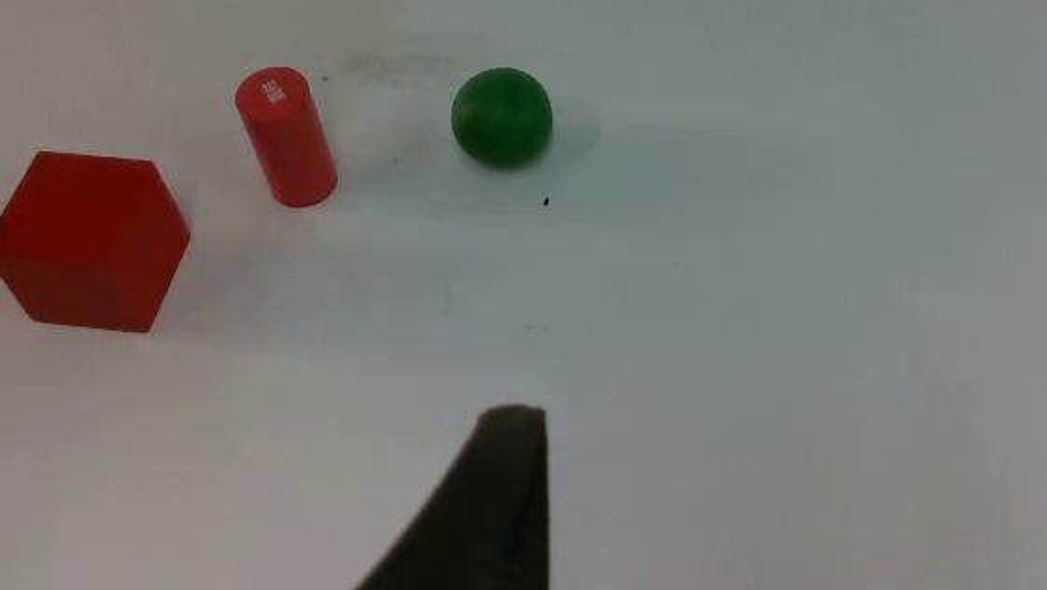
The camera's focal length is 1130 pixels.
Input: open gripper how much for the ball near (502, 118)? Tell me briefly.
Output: I'd say 4.4 centimetres.
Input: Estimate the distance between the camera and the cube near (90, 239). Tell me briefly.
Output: The cube near (90, 239) sits about 42.5 centimetres away.
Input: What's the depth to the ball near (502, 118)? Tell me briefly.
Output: Roughly 48.6 centimetres.
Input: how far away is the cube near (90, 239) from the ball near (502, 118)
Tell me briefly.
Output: Straight line: 16.7 centimetres.
